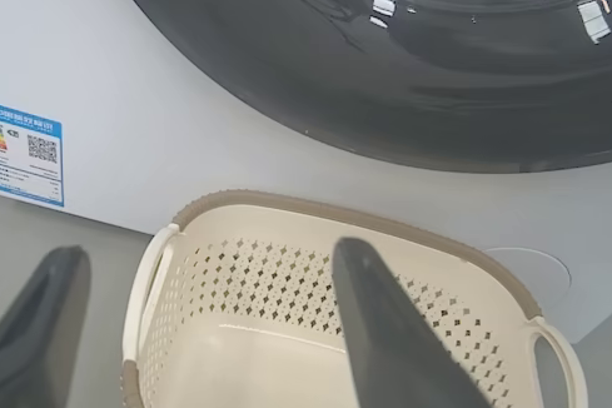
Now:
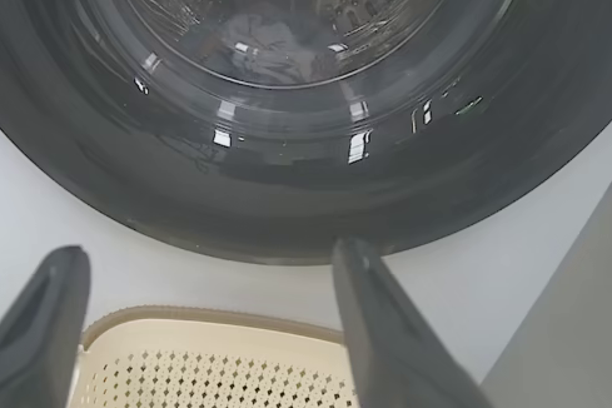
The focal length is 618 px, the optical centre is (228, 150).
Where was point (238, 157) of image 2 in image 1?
[377, 23]
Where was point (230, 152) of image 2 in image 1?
[369, 16]
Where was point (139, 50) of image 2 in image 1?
out of view
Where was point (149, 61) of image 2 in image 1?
out of view
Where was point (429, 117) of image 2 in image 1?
out of view
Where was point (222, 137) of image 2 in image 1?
out of view
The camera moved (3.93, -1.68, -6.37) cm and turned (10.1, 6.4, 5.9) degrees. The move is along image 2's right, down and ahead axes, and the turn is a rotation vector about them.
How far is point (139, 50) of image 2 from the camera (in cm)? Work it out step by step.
In image 1: out of view, so can't triangulate
Estimated depth ≈ 41.9 cm
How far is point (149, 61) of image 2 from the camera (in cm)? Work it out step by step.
In image 1: out of view, so can't triangulate
Estimated depth ≈ 42.2 cm
